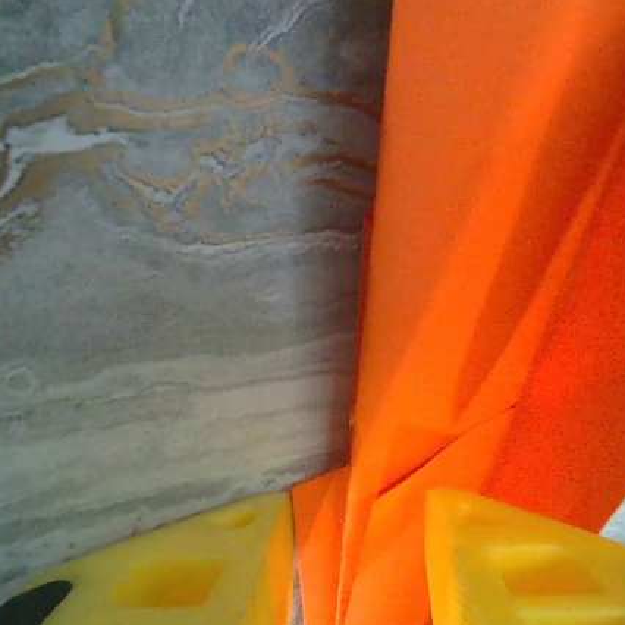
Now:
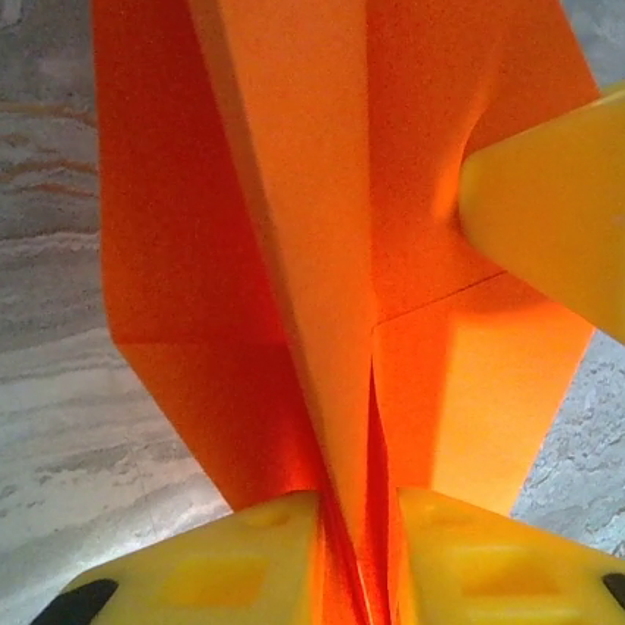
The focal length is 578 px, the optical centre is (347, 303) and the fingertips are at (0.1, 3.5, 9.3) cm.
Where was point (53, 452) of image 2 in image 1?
[281, 456]
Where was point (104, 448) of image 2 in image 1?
[323, 452]
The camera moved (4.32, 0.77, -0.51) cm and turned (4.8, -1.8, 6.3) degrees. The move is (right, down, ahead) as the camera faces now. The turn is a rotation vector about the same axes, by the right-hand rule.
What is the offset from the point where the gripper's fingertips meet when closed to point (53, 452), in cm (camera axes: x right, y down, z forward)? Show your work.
Same point in image 1: (281, 456)
Lens distortion: small
With the camera's turn undone = (281, 456) rotated by (-4.8, 1.8, -6.3) degrees = (318, 514)
Shift in x = 318 − 53 = 265 px
Pixels from centre = 318 − 347 = -29 px
Depth = (focal length × move right − pixels from centre × move ahead) / shift = (578 × 4.32 − (-29) × (-0.51)) / 265 = (2496.96 − 14.79) / 265 = 2482.17 / 265 = 9.4 cm
Right of the camera = (x − centre x) × depth / focal length = (53 − 347) × 9.4 / 578 = -4.8 cm
Down from the camera = (y − centre y) × depth / focal length = (452 − 303) × 9.4 / 578 = 2.4 cm
From the fingertips = (right, down, depth) − fingertips = (-4.8, 2.4, 9.4) − (0.1, 3.5, 9.3) = (-4.9, -1.1, 0.1) cm
Would closing now pinch that exact spot? maybe
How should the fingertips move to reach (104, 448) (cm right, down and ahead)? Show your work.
Same point in image 1: (323, 452)
Lens distortion: small
With the camera's turn undone = (323, 452) rotated by (-4.8, 1.8, -6.3) degrees = (360, 506)
Shift in x = 360 − 104 = 256 px
Pixels from centre = 360 − 347 = 13 px
Depth = (focal length × move right − pixels from centre × move ahead) / shift = (578 × 4.32 − 13 × (-0.51)) / 256 = (2496.96 − (-6.63)) / 256 = 2503.59 / 256 = 9.8 cm
Right of the camera = (x − centre x) × depth / focal length = (104 − 347) × 9.8 / 578 = -4.1 cm
Down from the camera = (y − centre y) × depth / focal length = (448 − 303) × 9.8 / 578 = 2.5 cm
From the fingertips = (right, down, depth) − fingertips = (-4.1, 2.5, 9.8) − (0.1, 3.5, 9.3) = (-4.2, -1.0, 0.5) cm
Would closing now pinch that exact spot? maybe
